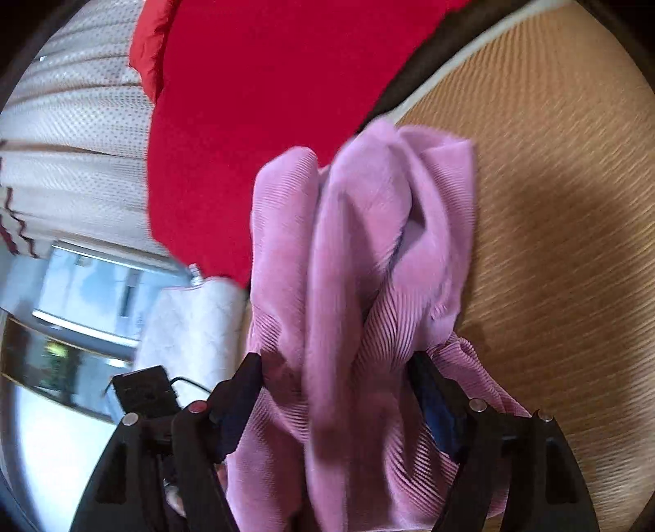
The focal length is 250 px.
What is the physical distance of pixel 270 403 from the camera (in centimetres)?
10.1

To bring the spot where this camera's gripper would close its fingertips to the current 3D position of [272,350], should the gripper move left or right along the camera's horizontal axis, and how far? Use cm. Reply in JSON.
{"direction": "left", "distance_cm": 2.7}

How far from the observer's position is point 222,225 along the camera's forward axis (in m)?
0.584

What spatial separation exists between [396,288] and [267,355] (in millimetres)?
64

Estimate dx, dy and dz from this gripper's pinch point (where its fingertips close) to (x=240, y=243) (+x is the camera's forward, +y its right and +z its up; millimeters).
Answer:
(461, -224, 136)

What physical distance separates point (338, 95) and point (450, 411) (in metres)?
0.362

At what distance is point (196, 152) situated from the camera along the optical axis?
1.503ft

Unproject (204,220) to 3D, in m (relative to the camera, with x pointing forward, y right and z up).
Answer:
(0.611, -0.346, 0.172)

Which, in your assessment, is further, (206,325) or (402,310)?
(206,325)

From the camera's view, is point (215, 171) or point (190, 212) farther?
point (190, 212)

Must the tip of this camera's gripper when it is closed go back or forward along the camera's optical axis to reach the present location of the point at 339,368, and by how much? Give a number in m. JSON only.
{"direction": "back", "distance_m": 0.035}

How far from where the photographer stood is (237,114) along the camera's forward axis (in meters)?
0.355

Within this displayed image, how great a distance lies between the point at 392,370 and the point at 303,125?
0.362 m

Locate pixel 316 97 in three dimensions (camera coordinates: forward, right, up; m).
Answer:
(0.287, -0.021, 0.264)

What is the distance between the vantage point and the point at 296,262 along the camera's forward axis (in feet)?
0.353

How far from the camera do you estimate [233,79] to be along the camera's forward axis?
0.999 ft

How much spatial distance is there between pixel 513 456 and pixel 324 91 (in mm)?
399

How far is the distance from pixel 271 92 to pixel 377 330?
1.297 feet

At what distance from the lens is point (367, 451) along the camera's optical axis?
9.0 centimetres

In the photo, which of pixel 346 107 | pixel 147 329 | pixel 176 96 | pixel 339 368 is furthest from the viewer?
pixel 147 329

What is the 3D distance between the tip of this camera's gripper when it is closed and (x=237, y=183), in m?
0.457

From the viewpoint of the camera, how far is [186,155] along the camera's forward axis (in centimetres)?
47.8

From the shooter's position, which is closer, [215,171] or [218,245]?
[215,171]

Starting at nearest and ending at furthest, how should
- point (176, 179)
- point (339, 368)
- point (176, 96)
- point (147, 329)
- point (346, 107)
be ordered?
point (339, 368), point (346, 107), point (176, 96), point (176, 179), point (147, 329)

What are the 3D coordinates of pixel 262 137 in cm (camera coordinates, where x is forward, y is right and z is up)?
(36.8, -11.7, 25.1)

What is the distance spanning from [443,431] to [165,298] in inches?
46.24

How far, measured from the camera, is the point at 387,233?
0.347ft
